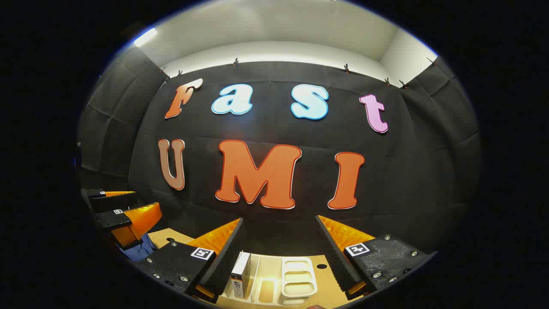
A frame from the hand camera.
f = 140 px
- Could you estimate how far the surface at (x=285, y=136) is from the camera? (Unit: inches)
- It's about 23.5in away.
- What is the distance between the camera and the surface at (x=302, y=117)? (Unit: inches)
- Roughly 24.0in from the viewpoint.
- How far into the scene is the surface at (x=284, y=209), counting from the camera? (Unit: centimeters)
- Around 56.7cm.
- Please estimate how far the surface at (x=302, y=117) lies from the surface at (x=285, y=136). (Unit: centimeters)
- About 13.6cm.
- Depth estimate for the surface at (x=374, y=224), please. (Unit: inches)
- I'd say 21.0in.
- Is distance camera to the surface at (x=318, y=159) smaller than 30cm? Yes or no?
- No.
